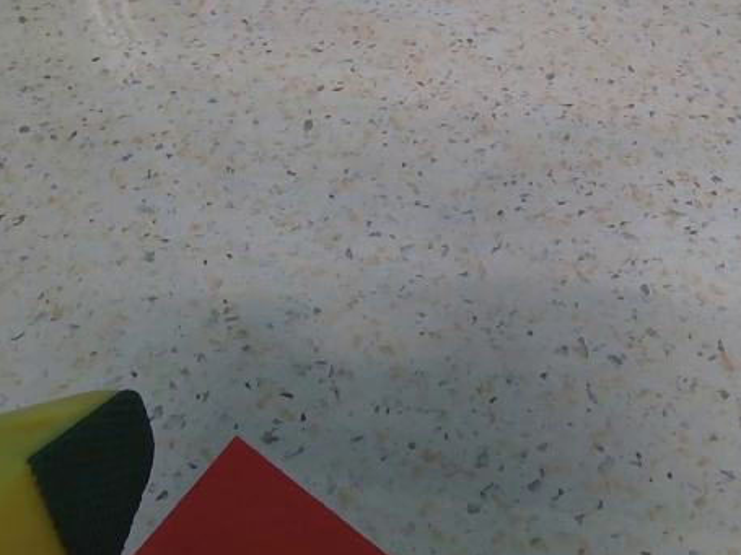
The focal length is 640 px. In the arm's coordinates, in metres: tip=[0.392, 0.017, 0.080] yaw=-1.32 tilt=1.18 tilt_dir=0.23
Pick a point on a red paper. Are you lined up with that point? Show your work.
Red paper: pixel (248, 528)
Spot straight below the gripper: (432, 537)
Gap right in the image ~ -0.043 m
Gap up in the image ~ 0.001 m
Image right, in the arm's axes = (cos(yaw), sin(yaw)) = (cos(-1.32), sin(-1.32)) = (0.248, -0.969)
Image up, in the arm's axes = (-sin(yaw), cos(yaw)) = (0.969, 0.248)
Move = gap right * image right + gap up * image up = -0.043 * (0.248, -0.969) + 0.001 * (0.969, 0.248) = (-0.010, 0.042) m
Goal = tip + move = (0.392, 0.017) + (-0.010, 0.042) = (0.382, 0.059) m
Distance to move = sqrt((-0.010)**2 + 0.042**2) = 0.043 m
Lined up (within 0.02 m)? 0.043 >= 0.02, so no
